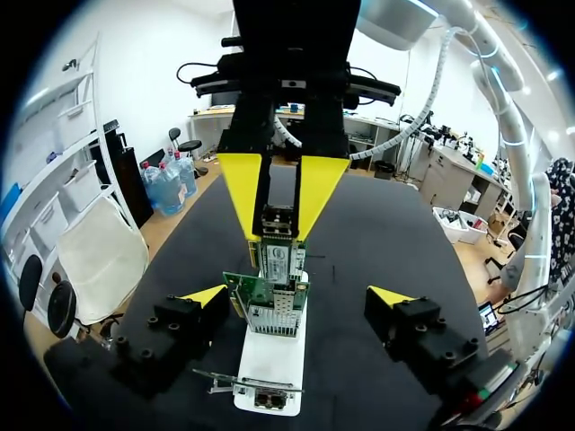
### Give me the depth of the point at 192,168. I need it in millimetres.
1673 mm.

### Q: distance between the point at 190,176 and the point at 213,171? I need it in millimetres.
approx 628 mm

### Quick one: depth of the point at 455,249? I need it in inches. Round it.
55 in, roughly.

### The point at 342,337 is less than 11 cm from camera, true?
no

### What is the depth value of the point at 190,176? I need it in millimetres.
The camera is 1676 mm from the point at 190,176.

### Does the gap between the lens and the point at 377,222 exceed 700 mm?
no

